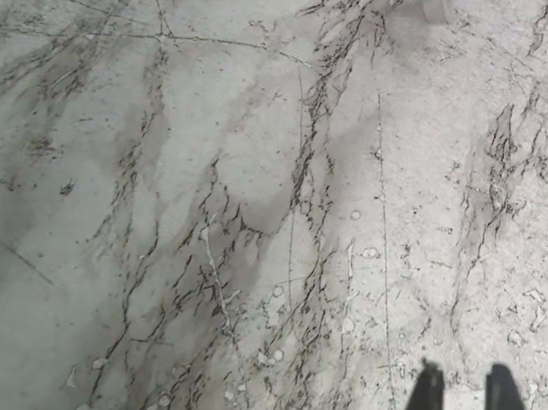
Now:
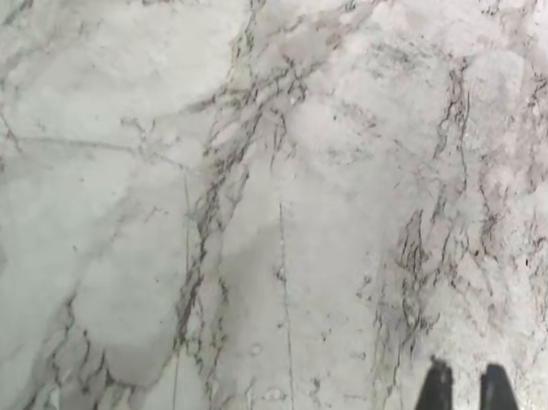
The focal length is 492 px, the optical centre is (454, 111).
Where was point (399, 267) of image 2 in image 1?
[487, 156]
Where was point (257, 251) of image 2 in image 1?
[358, 133]
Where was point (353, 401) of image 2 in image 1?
[440, 268]
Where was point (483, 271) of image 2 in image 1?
out of view
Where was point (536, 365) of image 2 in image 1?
out of view
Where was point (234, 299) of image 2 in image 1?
[338, 172]
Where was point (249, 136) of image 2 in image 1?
[352, 35]
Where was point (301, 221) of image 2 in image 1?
[397, 110]
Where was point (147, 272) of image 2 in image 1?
[269, 146]
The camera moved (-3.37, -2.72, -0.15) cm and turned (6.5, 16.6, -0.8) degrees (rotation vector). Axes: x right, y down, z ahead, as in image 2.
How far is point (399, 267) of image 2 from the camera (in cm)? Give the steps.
Match in image 1: (487, 156)
Lens distortion: small, but non-square pixels can throw off triangulation
Estimated depth ≈ 29.2 cm
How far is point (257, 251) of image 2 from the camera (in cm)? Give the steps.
Match in image 1: (358, 133)
Lens distortion: small, but non-square pixels can throw off triangulation
Estimated depth ≈ 26.7 cm
